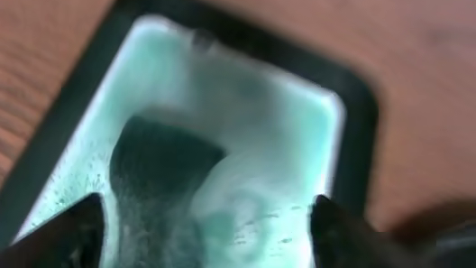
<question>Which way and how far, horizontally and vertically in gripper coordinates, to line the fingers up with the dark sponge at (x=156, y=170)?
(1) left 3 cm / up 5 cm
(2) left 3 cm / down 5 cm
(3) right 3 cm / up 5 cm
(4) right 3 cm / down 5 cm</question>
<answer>(2) left 3 cm / down 5 cm</answer>
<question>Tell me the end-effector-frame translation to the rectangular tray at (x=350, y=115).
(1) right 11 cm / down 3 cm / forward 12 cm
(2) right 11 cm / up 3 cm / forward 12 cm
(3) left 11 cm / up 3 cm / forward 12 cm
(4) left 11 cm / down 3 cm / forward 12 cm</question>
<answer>(1) right 11 cm / down 3 cm / forward 12 cm</answer>
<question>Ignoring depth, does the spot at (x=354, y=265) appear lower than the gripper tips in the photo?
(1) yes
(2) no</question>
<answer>(1) yes</answer>
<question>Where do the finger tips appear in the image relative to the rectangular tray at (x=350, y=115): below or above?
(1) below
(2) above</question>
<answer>(1) below</answer>
